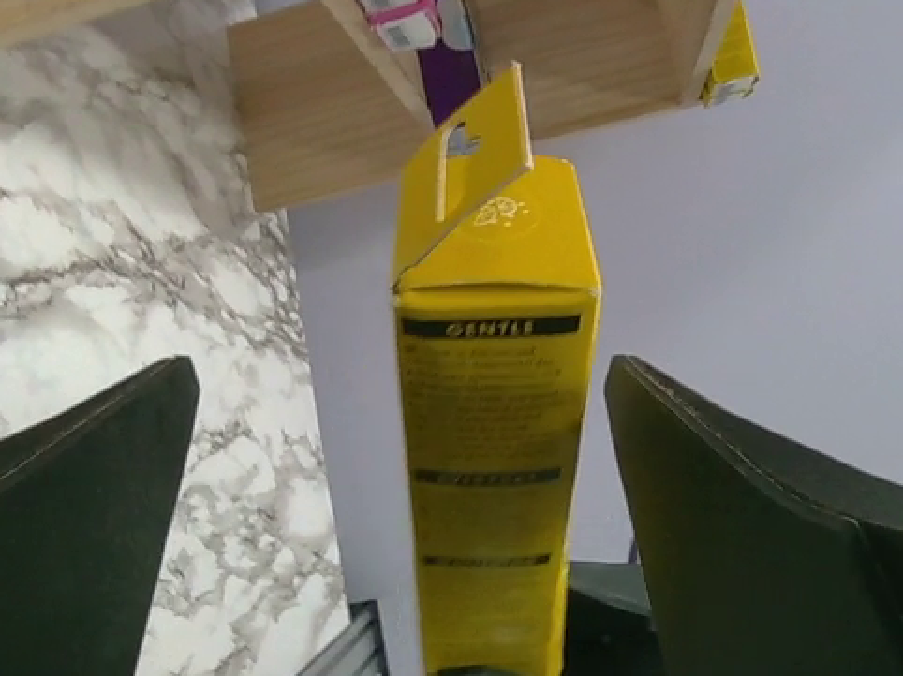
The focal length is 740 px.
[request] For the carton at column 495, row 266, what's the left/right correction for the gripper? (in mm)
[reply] right 16mm
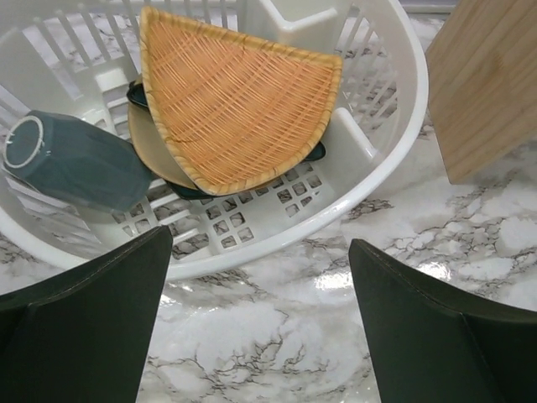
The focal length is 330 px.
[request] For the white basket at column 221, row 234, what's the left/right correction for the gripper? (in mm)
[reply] left 53mm
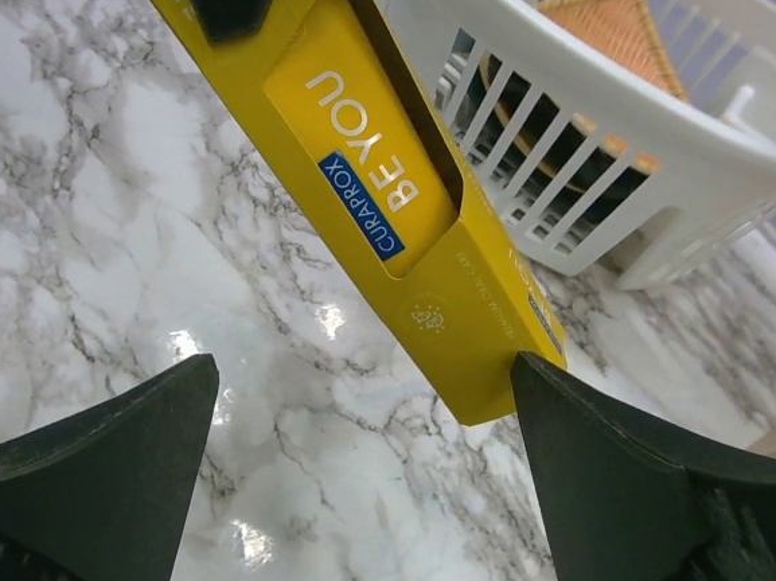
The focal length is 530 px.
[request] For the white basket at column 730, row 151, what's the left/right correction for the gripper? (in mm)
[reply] right 188mm
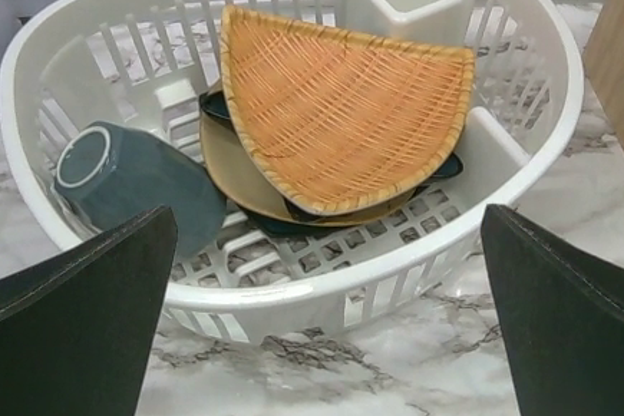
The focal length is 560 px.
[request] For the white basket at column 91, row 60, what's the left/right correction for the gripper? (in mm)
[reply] left 212mm
